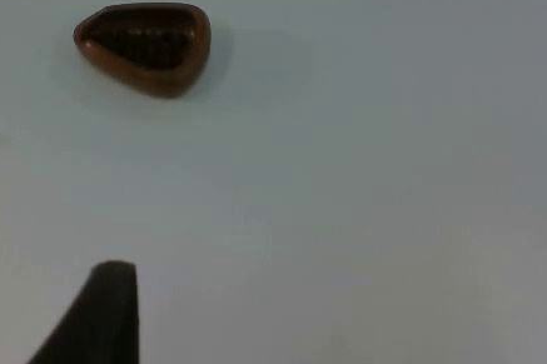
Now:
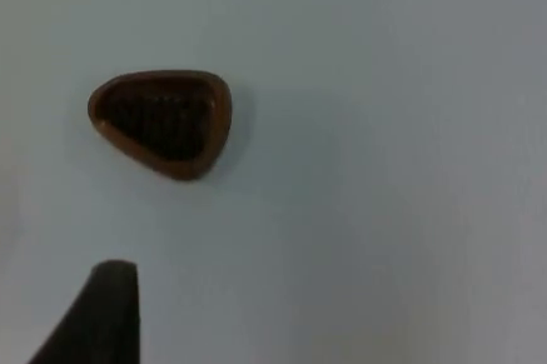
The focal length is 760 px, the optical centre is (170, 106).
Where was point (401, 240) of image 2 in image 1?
[373, 146]
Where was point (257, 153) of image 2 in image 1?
[235, 76]
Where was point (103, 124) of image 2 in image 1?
[87, 44]
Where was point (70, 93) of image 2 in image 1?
[57, 29]
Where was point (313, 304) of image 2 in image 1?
[289, 198]
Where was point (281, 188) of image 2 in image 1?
[257, 104]
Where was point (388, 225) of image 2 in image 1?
[361, 134]
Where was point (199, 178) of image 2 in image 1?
[180, 95]
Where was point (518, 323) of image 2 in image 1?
[490, 213]
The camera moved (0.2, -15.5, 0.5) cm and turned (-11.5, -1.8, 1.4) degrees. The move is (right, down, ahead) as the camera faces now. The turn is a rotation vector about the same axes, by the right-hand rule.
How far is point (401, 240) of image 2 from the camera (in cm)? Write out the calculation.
Match in image 1: (373, 146)
Lens distortion: small
Without the rotation = (373, 146) rotated by (11.5, 1.8, -1.4) degrees = (400, -13)
Disparity in y = -13 - 240 = -253 px
Pixels from centre = -13 - 106 = -119 px
Depth = (focal length * move down - pixels from centre * move ahead) / disparity = (760 * (-15.5) - (-119) * 0.5) / (-253) = (-11780 - (-59.5)) / (-253) = -11720.5 / (-253) = 46.3 cm
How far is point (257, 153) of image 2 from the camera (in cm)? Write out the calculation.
Match in image 1: (235, 76)
Lens distortion: small
Without the rotation = (235, 76) rotated by (11.5, 1.8, -1.4) degrees = (259, -82)
Disparity in y = -82 - 153 = -235 px
Pixels from centre = -82 - 106 = -188 px
Depth = (focal length * move down - pixels from centre * move ahead) / disparity = (760 * (-15.5) - (-188) * 0.5) / (-235) = (-11780 - (-94)) / (-235) = -11686 / (-235) = 49.7 cm
